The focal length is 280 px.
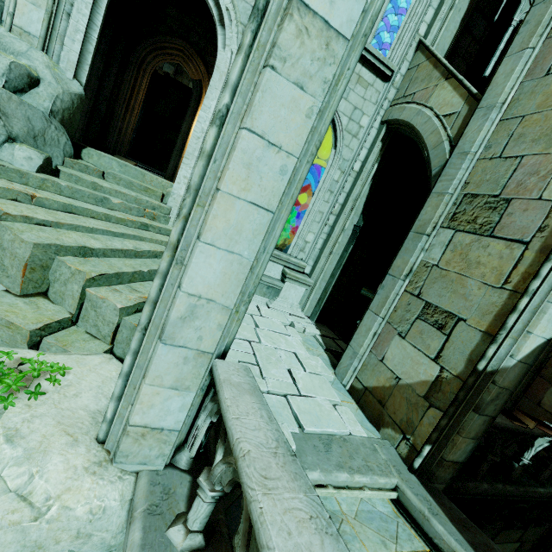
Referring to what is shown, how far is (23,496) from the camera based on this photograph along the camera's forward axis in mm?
2039

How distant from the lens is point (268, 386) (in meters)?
4.52

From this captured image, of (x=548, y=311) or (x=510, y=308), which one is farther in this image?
(x=510, y=308)

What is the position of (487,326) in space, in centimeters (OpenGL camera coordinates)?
(300, -71, -391)

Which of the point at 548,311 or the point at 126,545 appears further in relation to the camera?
the point at 548,311

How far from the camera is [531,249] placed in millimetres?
3736

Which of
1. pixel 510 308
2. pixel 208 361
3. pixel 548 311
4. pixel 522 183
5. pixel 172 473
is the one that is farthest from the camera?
pixel 522 183

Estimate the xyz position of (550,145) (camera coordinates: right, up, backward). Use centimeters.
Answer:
(393, 187, -395)

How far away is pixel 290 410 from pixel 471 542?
8.26ft

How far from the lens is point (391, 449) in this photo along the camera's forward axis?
14.6ft

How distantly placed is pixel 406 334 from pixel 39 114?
823 centimetres

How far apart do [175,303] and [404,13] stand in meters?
13.3

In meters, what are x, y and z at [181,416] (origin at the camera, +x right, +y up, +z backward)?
(-0.85, -1.26, -2.49)

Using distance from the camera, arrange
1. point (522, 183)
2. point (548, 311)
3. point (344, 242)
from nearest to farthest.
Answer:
1. point (548, 311)
2. point (522, 183)
3. point (344, 242)

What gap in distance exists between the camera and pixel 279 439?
5.65 ft

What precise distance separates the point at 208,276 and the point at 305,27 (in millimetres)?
1809

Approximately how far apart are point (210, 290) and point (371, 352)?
4491mm

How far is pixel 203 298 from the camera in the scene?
7.20 feet

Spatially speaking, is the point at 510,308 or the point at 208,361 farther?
the point at 510,308

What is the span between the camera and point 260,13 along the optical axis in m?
1.85

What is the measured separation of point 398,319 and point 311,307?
13.1ft

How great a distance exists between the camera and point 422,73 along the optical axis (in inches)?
285

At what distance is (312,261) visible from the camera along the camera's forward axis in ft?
29.8
